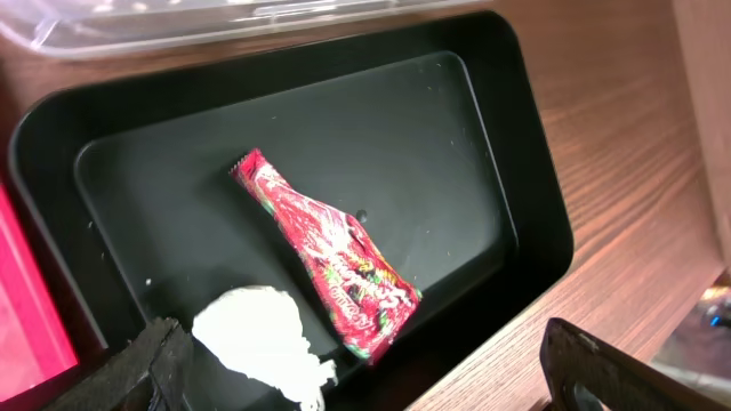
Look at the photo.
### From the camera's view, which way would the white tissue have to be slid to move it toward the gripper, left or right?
right

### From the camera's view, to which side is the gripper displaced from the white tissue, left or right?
right

